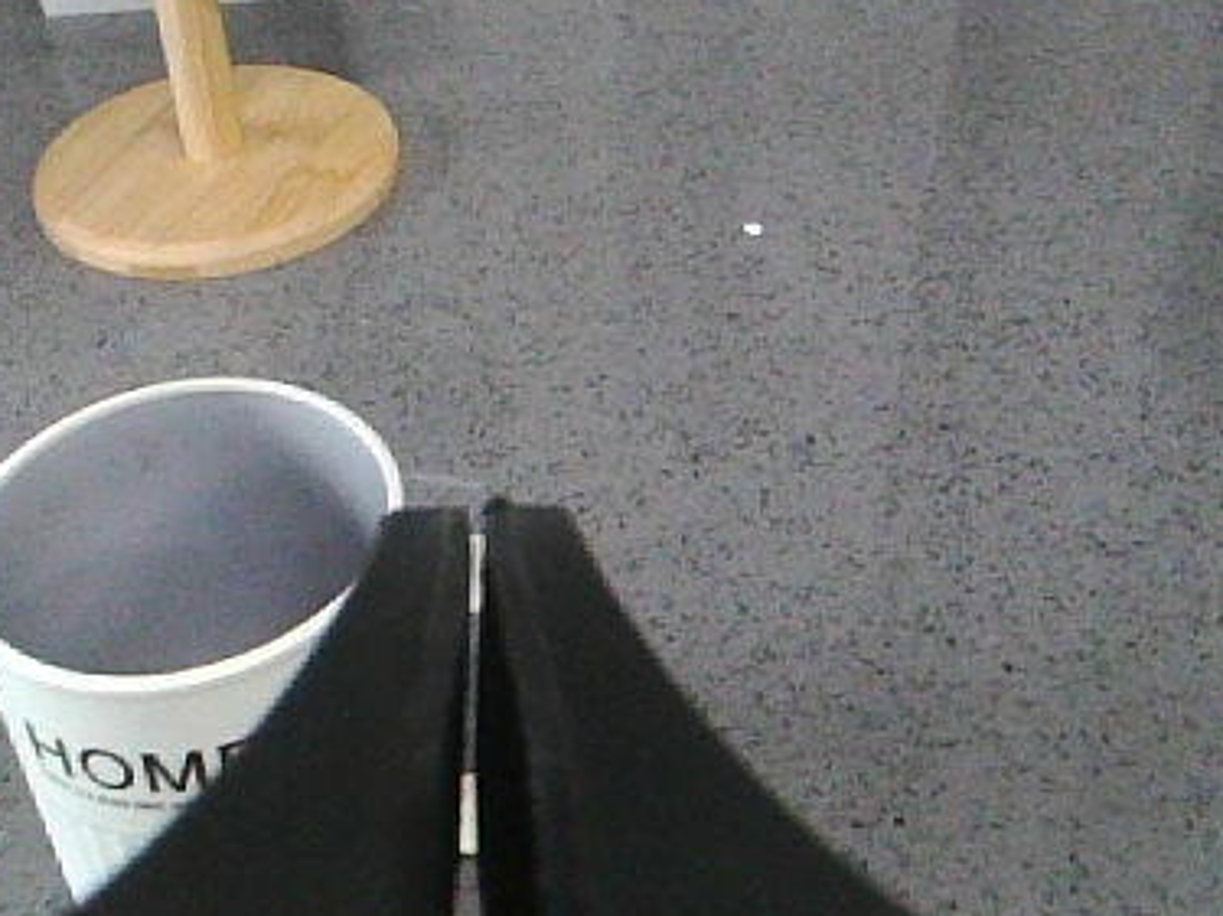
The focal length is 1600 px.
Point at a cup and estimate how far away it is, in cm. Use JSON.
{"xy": [154, 614], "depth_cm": 35.2}
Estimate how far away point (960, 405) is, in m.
0.456
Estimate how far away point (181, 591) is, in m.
0.353
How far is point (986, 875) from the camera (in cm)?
33.5
